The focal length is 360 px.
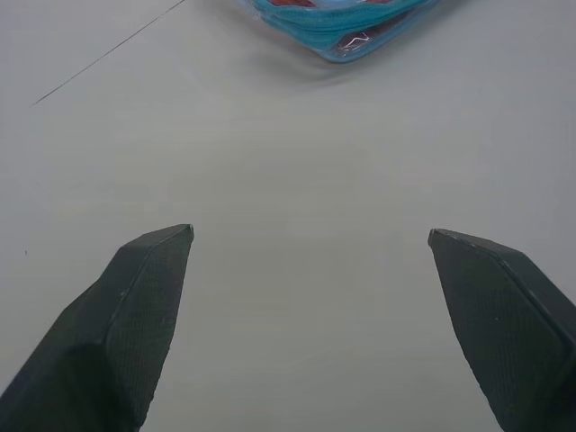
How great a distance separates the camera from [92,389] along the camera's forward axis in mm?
56

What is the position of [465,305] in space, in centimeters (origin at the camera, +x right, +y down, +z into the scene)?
(4.1, 2.1, 8.1)

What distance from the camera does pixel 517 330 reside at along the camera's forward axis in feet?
0.210

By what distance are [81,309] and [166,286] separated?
0.020 metres

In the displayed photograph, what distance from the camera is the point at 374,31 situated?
221 mm

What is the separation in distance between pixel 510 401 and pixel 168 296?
72 millimetres

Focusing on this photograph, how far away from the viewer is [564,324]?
0.057 meters

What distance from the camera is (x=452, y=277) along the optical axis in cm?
8.9

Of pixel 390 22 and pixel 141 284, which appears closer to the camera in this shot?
pixel 141 284

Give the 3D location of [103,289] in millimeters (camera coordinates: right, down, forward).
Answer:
(-33, 13, 63)

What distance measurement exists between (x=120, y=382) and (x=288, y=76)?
0.733ft

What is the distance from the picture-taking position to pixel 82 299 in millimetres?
63

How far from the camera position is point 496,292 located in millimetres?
70

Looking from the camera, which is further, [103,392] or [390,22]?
[390,22]

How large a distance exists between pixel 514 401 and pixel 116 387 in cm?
7.1

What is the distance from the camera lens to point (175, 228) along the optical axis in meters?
0.104

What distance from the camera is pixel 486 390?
0.237ft

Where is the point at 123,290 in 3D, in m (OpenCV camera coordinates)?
(-0.029, 0.013, 0.062)
